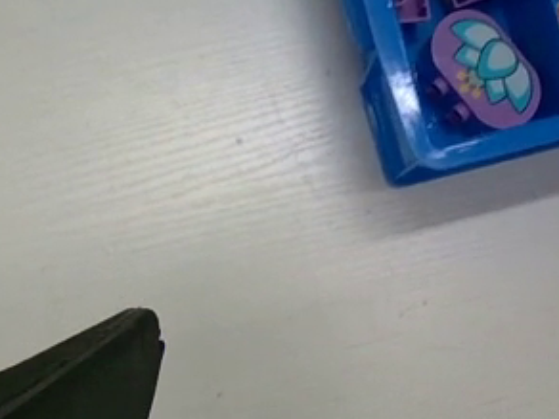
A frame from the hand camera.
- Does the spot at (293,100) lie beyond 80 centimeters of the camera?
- no
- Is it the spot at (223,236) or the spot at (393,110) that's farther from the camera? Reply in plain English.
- It's the spot at (223,236).
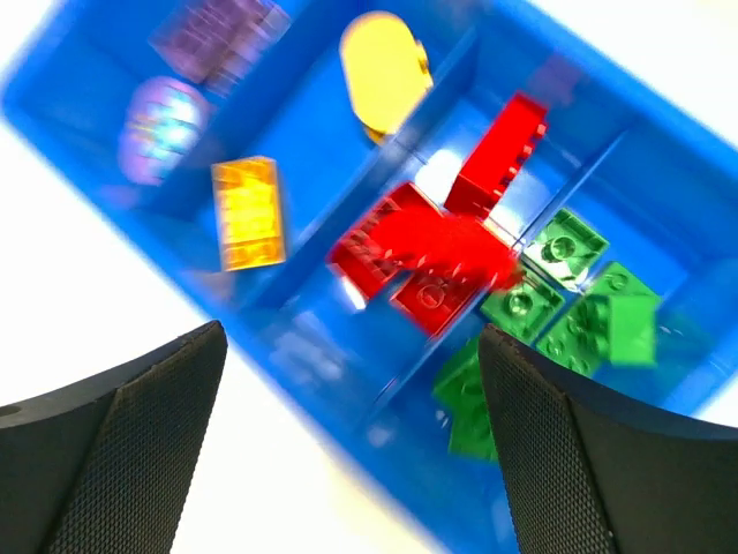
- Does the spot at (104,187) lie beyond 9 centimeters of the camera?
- yes
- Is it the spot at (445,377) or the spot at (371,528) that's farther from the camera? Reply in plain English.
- It's the spot at (371,528).
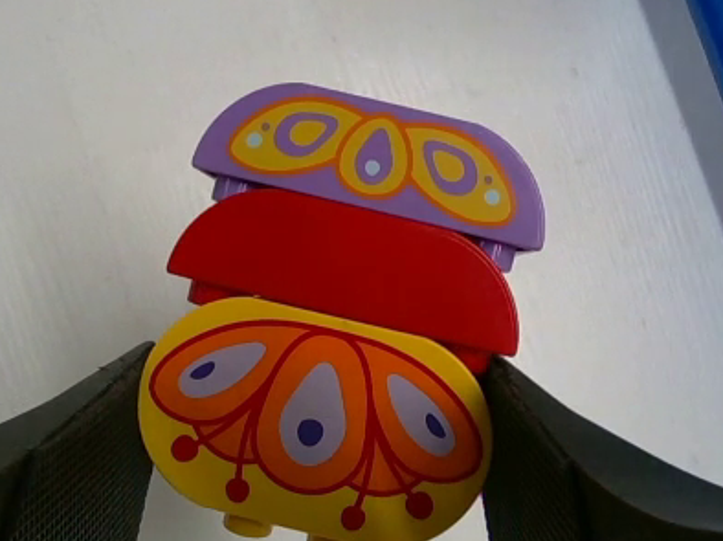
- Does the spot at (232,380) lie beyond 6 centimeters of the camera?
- yes
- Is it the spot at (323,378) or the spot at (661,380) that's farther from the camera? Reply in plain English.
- It's the spot at (661,380).
